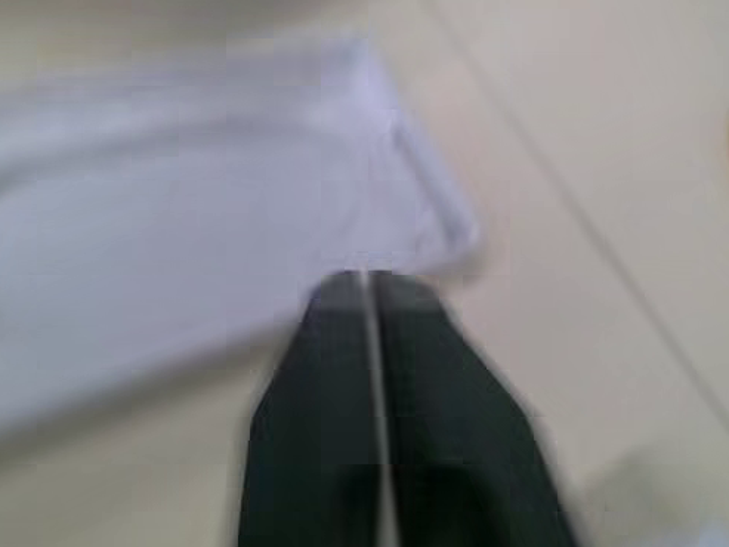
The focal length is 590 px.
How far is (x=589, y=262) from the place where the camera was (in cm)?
25.4

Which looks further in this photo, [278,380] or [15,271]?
[15,271]

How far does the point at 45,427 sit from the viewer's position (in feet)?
0.496

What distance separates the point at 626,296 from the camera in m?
0.253

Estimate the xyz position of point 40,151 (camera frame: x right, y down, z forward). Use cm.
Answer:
(-11.2, -4.2, 19.1)

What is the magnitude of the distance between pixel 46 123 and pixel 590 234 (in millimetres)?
224

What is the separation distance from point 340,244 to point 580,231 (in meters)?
0.113

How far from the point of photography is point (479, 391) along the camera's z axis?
0.225ft

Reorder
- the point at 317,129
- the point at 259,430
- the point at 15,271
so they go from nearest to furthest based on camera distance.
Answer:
the point at 259,430 → the point at 15,271 → the point at 317,129

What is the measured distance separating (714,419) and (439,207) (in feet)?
0.438

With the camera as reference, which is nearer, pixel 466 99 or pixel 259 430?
pixel 259 430

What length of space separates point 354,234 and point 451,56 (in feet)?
0.409

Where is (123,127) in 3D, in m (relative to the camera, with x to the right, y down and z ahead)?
(-0.089, -0.054, 0.206)

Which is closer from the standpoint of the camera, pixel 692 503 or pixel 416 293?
pixel 416 293

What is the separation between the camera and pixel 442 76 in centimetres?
27.8

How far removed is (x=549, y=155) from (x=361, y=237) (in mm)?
112

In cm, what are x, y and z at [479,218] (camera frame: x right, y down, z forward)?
(4.7, -2.3, 24.3)

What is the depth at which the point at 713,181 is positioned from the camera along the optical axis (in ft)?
1.025

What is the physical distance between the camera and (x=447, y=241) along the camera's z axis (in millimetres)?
232

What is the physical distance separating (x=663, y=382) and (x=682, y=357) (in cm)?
1.8

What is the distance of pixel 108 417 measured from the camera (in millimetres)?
157

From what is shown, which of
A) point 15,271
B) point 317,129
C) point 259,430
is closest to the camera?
point 259,430

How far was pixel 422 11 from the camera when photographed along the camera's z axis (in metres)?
0.297
